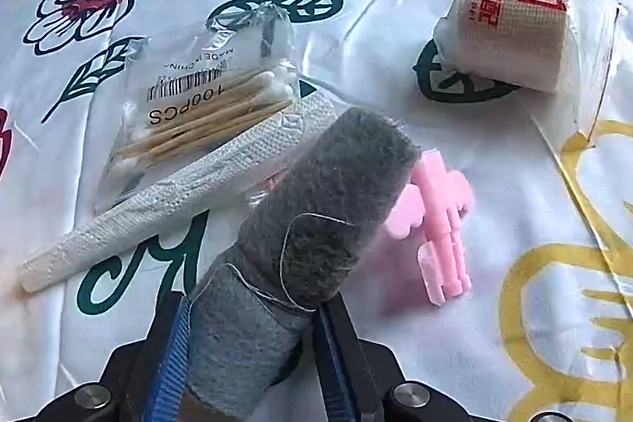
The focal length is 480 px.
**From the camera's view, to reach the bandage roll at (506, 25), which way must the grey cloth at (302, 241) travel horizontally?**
right

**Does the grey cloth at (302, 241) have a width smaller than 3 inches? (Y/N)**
Y

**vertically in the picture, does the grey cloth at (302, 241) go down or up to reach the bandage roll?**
up

